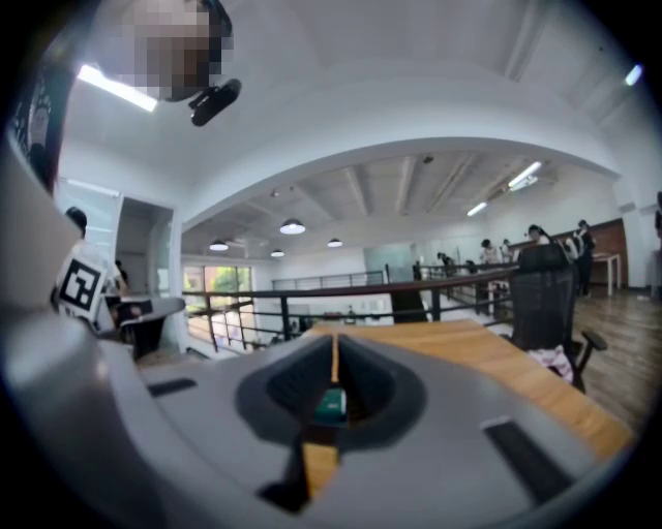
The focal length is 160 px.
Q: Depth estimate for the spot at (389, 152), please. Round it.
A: approximately 1.2 metres
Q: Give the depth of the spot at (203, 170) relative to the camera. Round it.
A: approximately 2.1 metres
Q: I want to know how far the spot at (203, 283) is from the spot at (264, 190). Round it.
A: approximately 6.5 metres
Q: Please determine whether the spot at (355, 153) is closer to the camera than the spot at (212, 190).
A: yep
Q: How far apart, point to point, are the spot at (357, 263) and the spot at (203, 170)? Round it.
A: approximately 5.7 metres
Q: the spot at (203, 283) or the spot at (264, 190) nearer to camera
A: the spot at (264, 190)
